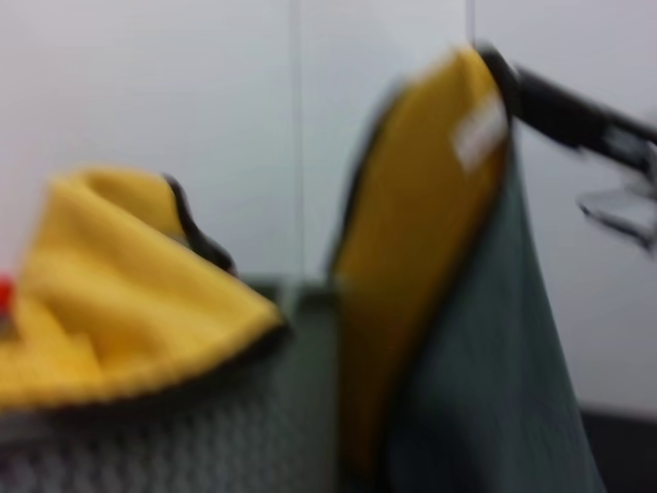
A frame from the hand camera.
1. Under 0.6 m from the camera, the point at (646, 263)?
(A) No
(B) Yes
(A)
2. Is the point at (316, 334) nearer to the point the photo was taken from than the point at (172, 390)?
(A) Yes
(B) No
(B)
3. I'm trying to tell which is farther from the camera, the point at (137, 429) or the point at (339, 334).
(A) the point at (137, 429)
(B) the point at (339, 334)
(B)
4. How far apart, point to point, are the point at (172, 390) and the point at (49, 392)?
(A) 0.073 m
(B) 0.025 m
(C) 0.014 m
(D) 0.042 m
(D)
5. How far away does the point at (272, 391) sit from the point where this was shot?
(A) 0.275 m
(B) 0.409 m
(A)
